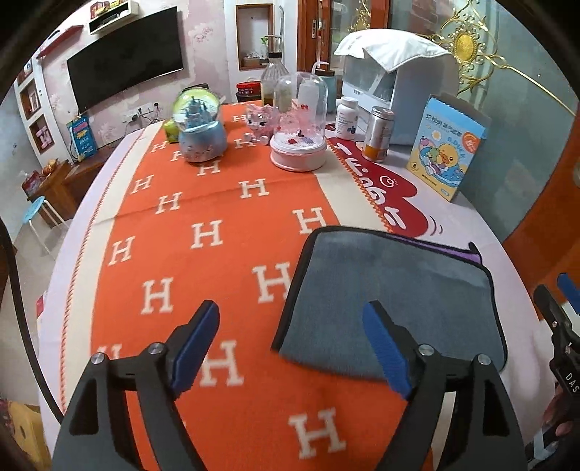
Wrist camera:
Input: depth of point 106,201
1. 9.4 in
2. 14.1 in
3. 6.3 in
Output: 2. 14.1 in
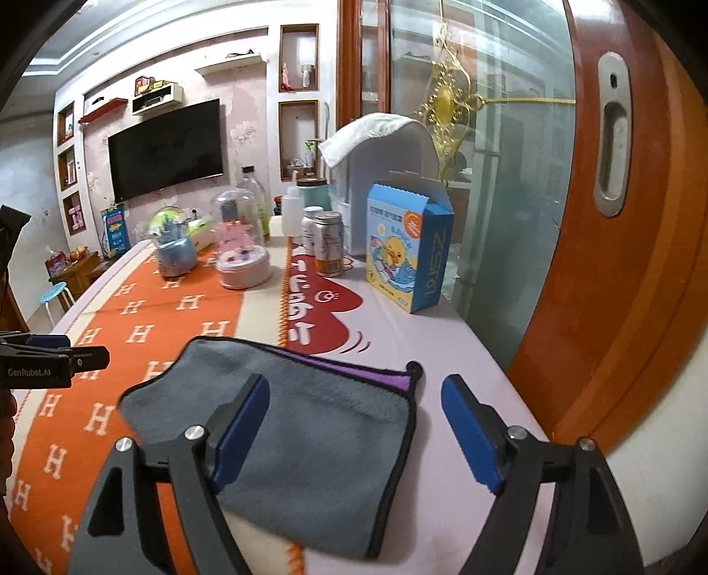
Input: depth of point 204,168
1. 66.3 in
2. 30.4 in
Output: 1. 66.3 in
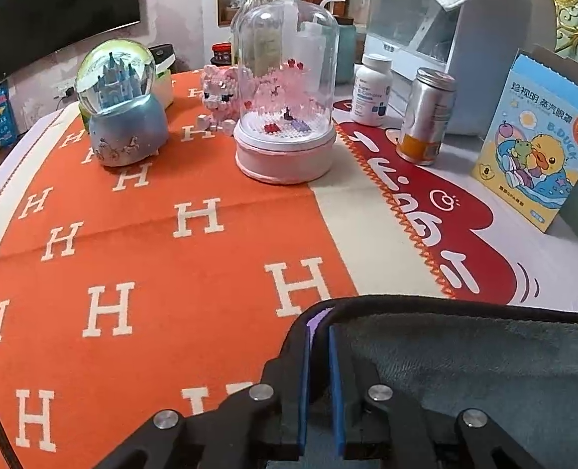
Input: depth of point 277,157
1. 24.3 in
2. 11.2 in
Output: 2. 11.2 in
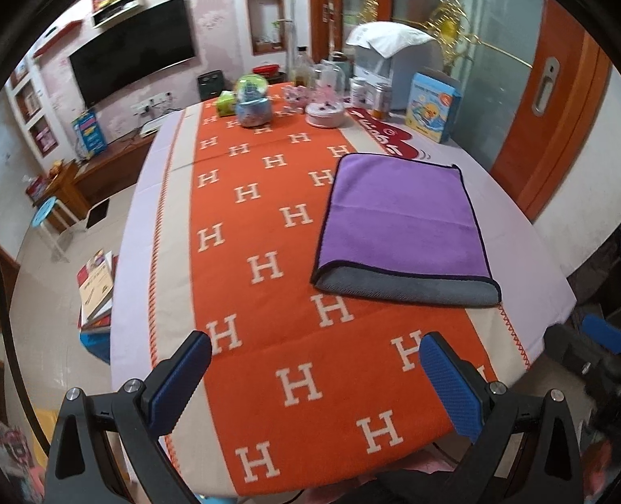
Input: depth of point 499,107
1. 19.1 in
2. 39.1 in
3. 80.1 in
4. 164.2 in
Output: 1. 19.1 in
